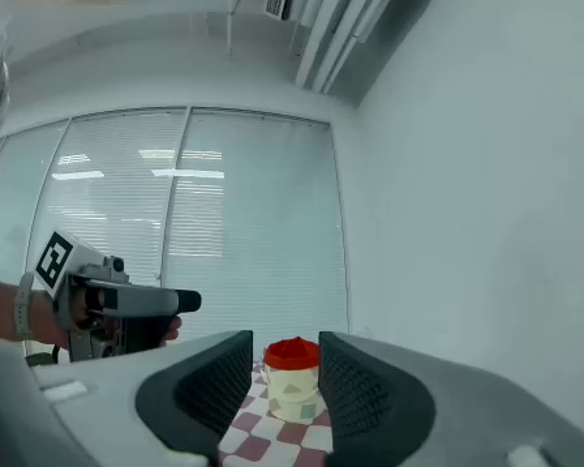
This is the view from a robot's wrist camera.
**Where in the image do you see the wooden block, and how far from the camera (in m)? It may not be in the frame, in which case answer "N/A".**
N/A

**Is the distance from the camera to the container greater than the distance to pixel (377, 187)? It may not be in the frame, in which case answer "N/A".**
no

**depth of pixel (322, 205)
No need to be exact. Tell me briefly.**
It's roughly 1.3 m from the lens.

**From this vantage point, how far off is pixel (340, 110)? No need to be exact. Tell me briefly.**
Maybe 1.5 m.

